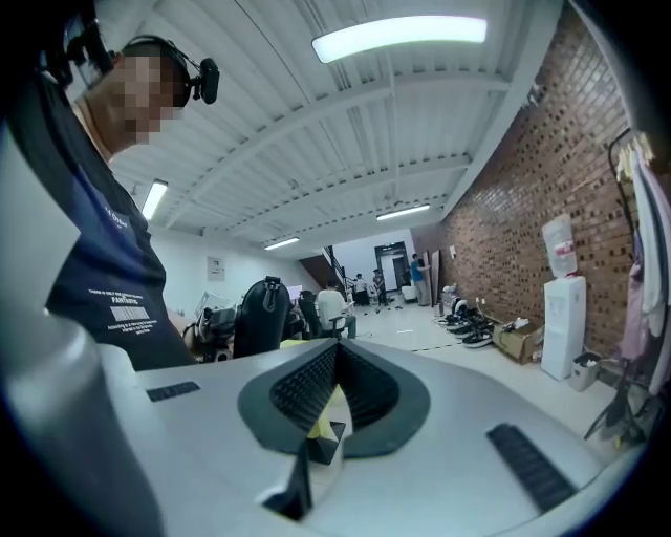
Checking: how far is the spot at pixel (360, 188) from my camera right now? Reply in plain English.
About 8.8ft from the camera.
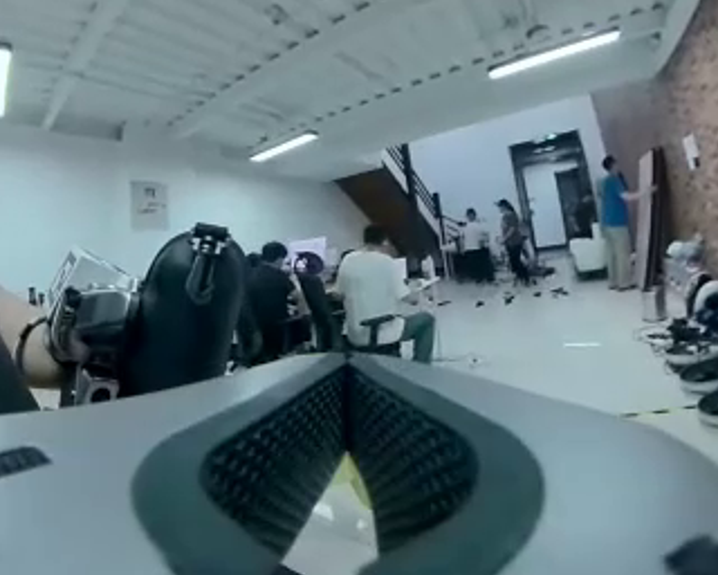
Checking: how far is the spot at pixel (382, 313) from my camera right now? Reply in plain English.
About 8.3ft from the camera.
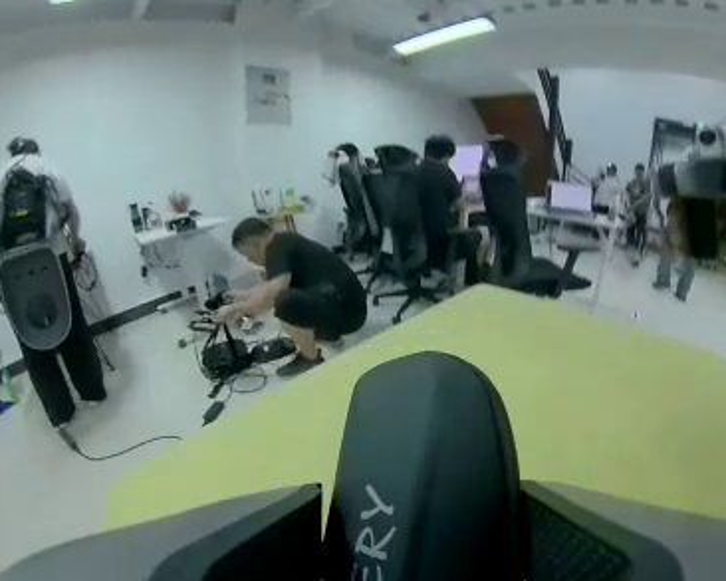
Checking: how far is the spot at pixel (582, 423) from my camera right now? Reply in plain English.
About 1.0ft from the camera.
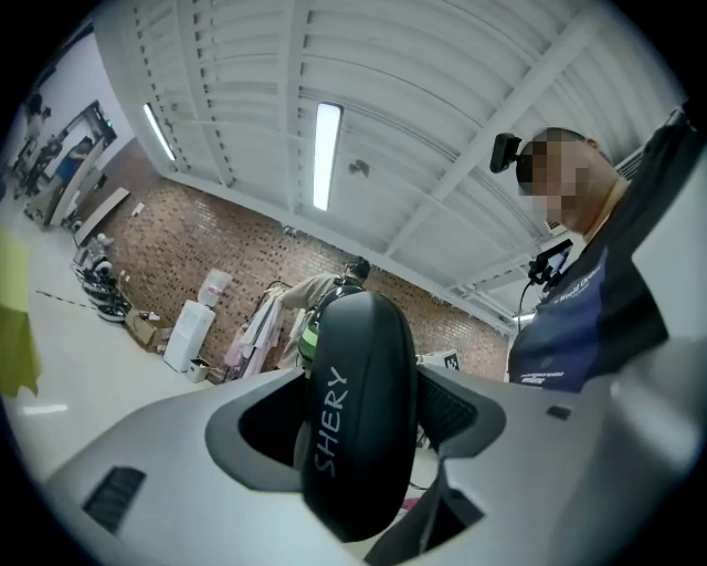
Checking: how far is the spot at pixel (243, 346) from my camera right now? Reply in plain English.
About 4.6ft from the camera.
